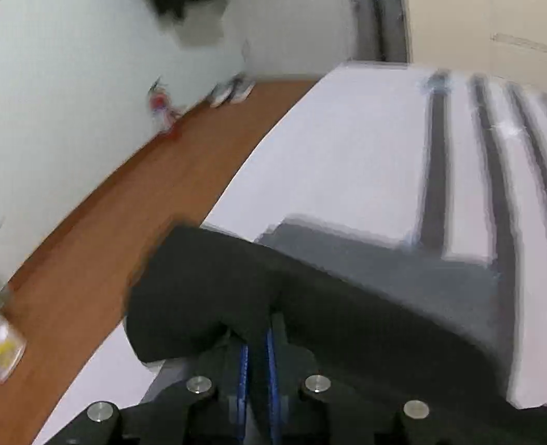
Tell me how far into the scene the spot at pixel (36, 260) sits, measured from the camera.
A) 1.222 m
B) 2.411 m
A)
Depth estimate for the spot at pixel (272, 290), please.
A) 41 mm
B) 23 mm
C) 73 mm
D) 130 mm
D)
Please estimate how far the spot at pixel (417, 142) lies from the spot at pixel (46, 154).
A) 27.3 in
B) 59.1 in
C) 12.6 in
B)
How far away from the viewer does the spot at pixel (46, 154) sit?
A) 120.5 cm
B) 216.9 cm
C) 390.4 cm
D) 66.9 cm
A)
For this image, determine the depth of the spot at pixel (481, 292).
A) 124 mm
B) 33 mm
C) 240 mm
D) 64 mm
C)
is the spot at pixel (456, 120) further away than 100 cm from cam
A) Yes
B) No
B)
